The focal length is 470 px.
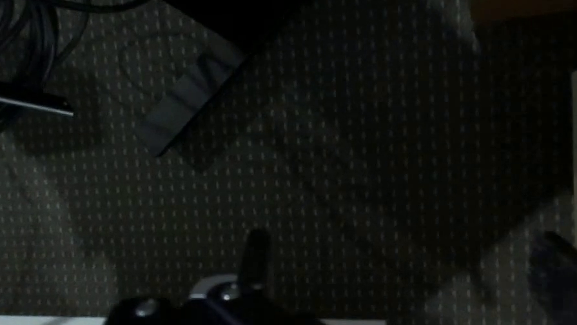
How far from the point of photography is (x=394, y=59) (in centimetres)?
87.7

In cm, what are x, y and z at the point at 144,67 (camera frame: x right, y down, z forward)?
(-29.4, -19.4, 100.5)

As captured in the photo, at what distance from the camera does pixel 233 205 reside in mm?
973

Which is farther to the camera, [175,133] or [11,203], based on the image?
[11,203]

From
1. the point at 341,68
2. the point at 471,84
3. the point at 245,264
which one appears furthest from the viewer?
the point at 341,68

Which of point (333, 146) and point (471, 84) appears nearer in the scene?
point (471, 84)

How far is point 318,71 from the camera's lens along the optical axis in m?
0.914

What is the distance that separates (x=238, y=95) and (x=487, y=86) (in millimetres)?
469

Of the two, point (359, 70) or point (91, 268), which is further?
point (91, 268)

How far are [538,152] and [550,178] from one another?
51 mm

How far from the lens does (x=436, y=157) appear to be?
0.861 metres

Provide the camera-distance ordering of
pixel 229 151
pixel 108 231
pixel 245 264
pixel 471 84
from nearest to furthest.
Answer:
pixel 245 264 → pixel 471 84 → pixel 229 151 → pixel 108 231

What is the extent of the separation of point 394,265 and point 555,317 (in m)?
0.775

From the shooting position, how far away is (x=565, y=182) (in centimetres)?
80.1

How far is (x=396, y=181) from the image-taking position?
34.68 inches

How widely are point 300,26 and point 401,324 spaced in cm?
60.5

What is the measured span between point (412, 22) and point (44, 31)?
641mm

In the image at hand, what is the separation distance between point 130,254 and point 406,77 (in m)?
0.687

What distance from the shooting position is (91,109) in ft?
3.415

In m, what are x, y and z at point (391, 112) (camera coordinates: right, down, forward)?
(0.193, -0.093, 0.881)

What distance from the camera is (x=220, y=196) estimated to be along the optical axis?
3.214 ft

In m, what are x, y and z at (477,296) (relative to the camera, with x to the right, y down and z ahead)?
(0.351, 0.248, 0.845)

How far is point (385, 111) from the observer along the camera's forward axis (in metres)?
0.884
